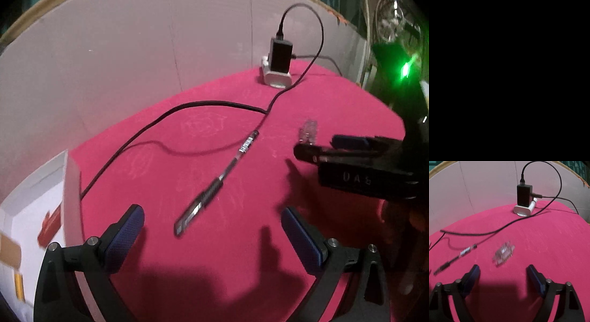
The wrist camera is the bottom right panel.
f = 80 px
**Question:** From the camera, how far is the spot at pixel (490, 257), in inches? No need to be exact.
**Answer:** 6 inches.

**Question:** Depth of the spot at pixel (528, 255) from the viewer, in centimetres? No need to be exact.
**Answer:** 14 centimetres.

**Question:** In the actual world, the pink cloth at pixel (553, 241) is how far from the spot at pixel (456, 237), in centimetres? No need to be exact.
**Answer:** 27 centimetres.

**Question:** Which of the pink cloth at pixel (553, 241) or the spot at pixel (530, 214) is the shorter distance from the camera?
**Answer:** The pink cloth at pixel (553, 241).

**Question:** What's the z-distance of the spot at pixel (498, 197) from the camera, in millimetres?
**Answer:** 265 millimetres.

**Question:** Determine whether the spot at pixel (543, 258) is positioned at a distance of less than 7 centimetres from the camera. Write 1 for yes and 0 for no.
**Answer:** 0

